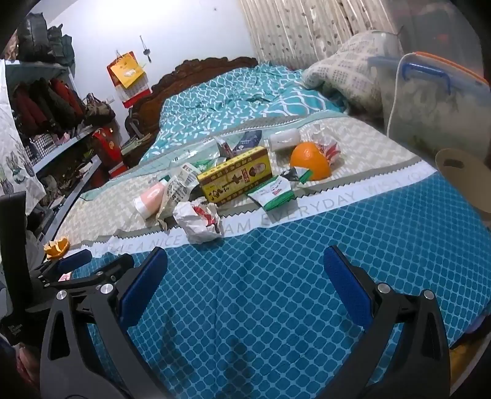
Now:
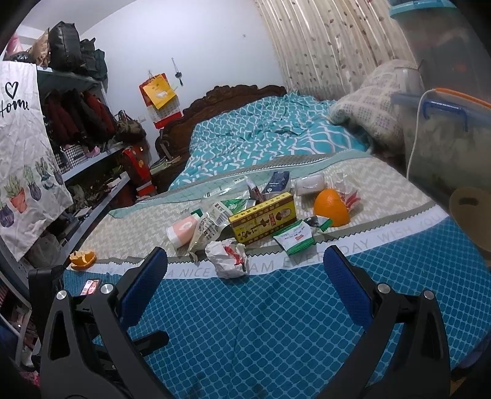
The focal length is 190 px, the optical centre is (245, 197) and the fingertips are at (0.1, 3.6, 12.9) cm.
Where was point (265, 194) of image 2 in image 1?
[236, 151]
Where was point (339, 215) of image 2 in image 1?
[319, 167]
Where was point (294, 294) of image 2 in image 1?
[277, 255]
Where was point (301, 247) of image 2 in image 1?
[280, 201]
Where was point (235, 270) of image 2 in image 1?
[207, 233]
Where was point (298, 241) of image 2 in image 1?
[276, 195]
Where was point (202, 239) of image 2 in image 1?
[170, 204]
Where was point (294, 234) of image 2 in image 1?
[271, 189]
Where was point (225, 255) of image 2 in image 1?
[194, 216]
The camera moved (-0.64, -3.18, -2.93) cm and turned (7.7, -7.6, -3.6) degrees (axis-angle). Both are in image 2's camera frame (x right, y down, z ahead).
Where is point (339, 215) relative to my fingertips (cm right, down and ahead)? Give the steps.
Match in image 1: (319, 167)
Lens distortion: too large to triangulate
Estimated depth ~ 29.6 cm
Right of the camera ~ 16.2 cm
Down from the camera ~ 3.1 cm
Offset = (right, down, depth) - fingertips = (16.2, 3.1, 29.6) - (0.1, 3.6, 12.9) = (16.1, -0.5, 16.7) cm
Would the fingertips close on that exact spot? no
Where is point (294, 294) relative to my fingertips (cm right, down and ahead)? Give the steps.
Match in image 1: (277, 255)
Lens distortion: too large to triangulate
Estimated depth ~ 21.6 cm
Right of the camera ~ 6.3 cm
Down from the camera ~ 12.6 cm
Offset = (right, down, depth) - fingertips = (6.3, 12.6, 21.6) - (0.1, 3.6, 12.9) = (6.2, 9.0, 8.7) cm
Would the fingertips close on that exact spot? no
